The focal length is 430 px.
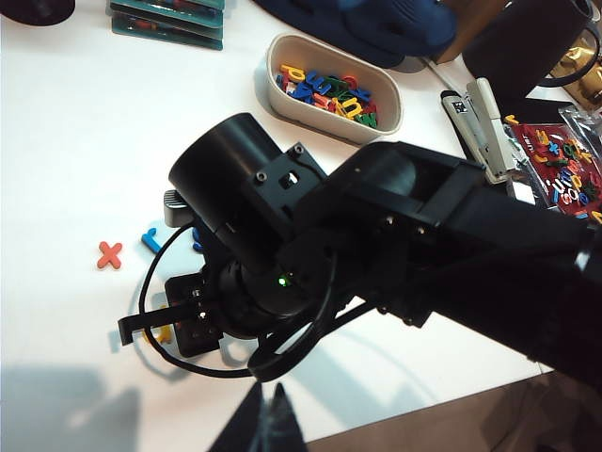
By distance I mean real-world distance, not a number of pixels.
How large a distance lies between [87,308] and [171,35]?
0.343 metres

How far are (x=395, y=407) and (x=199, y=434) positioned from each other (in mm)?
198

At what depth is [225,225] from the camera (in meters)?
0.220

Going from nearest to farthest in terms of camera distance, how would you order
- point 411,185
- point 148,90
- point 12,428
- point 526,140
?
point 411,185 → point 12,428 → point 148,90 → point 526,140

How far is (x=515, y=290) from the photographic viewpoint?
0.142m

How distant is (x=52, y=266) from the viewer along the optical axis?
14.58 inches

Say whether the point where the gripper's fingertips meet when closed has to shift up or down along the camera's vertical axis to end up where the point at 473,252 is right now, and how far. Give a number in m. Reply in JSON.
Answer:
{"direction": "up", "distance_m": 0.029}

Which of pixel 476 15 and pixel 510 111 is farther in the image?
pixel 510 111

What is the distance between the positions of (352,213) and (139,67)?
42.4cm

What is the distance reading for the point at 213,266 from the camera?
0.301 meters

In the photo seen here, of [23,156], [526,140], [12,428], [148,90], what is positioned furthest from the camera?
[526,140]

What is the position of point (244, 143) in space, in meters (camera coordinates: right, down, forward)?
(-0.033, -0.042, 0.215)

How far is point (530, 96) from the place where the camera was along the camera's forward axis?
2.621 ft

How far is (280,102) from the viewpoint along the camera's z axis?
514mm

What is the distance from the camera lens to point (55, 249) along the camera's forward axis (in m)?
0.378

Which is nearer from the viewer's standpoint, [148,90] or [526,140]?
[148,90]

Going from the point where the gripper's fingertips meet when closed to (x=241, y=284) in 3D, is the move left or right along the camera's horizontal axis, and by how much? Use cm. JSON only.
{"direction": "left", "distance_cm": 3.3}

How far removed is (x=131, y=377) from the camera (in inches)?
14.17

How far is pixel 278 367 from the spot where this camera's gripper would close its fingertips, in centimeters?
10.6

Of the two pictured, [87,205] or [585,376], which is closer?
[585,376]

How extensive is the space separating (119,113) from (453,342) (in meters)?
0.454

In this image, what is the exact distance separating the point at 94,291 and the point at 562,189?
687mm

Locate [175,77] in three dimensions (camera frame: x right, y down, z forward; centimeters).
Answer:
(-15.7, -17.6, 50.4)

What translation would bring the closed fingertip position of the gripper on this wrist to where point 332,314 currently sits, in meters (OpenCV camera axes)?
(0.019, -0.001, 0.086)

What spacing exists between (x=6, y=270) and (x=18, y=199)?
0.067 m

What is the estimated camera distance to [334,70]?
22.99 inches

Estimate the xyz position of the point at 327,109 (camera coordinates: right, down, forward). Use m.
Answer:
(0.025, -0.155, 0.564)
